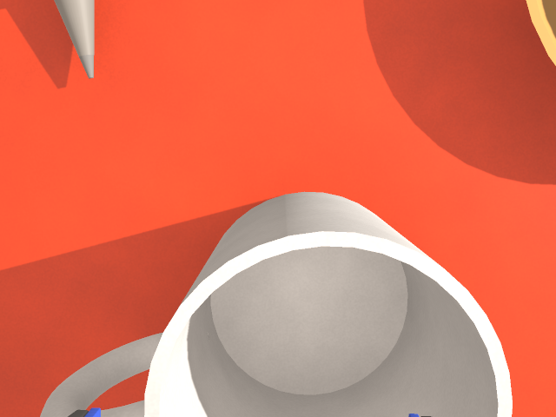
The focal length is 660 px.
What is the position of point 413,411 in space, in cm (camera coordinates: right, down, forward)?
(3.8, 5.8, 18.7)

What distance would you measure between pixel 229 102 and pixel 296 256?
0.058 metres

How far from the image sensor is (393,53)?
0.227 m

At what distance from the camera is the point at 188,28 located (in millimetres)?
227

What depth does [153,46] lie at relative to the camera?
228 millimetres

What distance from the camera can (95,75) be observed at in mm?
229

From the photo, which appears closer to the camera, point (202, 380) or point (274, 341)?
point (202, 380)

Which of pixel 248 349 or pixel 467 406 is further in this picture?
pixel 248 349

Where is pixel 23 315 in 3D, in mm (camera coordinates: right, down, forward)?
(-90, 38, 238)

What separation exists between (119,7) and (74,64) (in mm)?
25

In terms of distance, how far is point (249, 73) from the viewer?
0.750 feet

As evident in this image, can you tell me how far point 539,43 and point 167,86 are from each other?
0.129m

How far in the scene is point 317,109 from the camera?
9.04 inches

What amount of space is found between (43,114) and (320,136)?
3.74 inches

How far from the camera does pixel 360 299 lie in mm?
232

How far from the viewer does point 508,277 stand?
23.5 centimetres
